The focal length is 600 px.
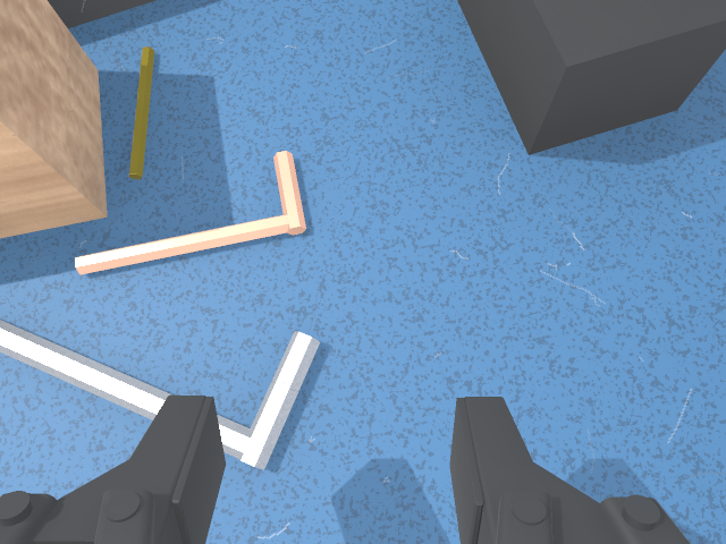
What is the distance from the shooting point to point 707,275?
0.511ft

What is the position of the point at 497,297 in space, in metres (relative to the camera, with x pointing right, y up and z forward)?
(0.035, -0.007, 0.156)

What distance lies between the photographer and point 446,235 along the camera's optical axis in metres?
0.163

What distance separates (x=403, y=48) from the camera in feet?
0.600

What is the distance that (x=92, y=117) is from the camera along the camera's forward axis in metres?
0.173

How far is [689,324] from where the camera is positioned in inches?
5.98

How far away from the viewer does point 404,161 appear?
170mm

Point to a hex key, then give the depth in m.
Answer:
(150, 398), 0.146 m

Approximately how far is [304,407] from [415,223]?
0.189ft

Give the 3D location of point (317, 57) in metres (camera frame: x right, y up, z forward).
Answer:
(-0.014, 0.066, 0.183)

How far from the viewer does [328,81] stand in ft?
0.591

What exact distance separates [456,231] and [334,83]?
60 millimetres

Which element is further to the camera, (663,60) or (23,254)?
(23,254)

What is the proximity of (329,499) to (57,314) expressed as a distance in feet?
0.288

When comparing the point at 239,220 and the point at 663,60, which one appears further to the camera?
the point at 239,220

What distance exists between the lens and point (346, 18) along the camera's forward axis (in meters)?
0.187

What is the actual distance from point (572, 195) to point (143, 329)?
122 mm
